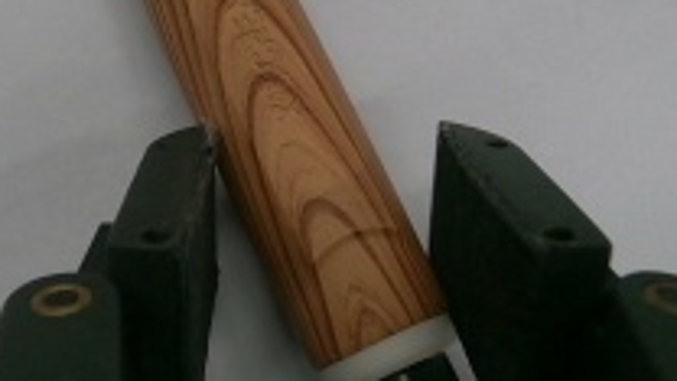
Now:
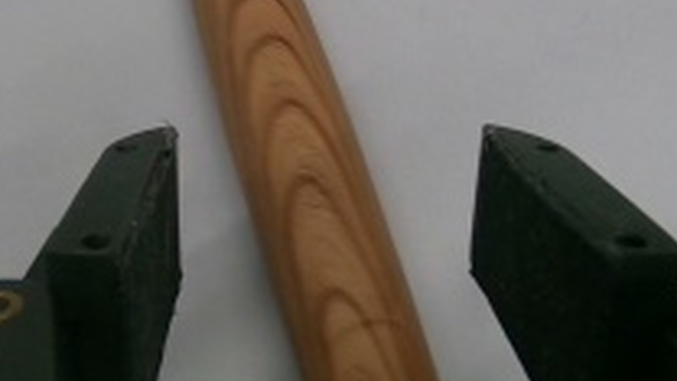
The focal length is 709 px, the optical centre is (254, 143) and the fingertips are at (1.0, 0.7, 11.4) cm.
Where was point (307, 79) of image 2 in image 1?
out of view
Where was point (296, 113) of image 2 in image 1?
[244, 4]
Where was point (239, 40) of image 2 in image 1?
out of view
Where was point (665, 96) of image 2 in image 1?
[663, 67]
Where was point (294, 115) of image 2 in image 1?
[243, 7]
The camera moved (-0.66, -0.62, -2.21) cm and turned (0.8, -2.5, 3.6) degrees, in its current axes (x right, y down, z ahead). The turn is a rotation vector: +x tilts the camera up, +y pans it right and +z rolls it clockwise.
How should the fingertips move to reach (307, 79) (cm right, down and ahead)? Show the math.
Same point in image 1: out of view, so can't triangulate
Depth by eye: about 12.8 cm
Right of the camera = (x - centre x) * depth / focal length = (307 - 254) * 12.8 / 709 = 1.0 cm
Down from the camera = (y - centre y) * depth / focal length = (79 - 143) * 12.8 / 709 = -1.2 cm
Offset = (right, down, depth) - fingertips = (1.0, -1.2, 12.8) - (1.0, 0.7, 11.4) = (0.0, -1.9, 1.4) cm
Between the fingers? no
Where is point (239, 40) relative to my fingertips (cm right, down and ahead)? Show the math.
Same point in image 1: out of view, so can't triangulate
Depth by eye: about 13.4 cm
Right of the camera = (x - centre x) * depth / focal length = (239 - 254) * 13.4 / 709 = -0.3 cm
Down from the camera = (y - centre y) * depth / focal length = (40 - 143) * 13.4 / 709 = -1.9 cm
Offset = (right, down, depth) - fingertips = (-0.3, -1.9, 13.4) - (1.0, 0.7, 11.4) = (-1.3, -2.6, 2.0) cm
Between the fingers? no
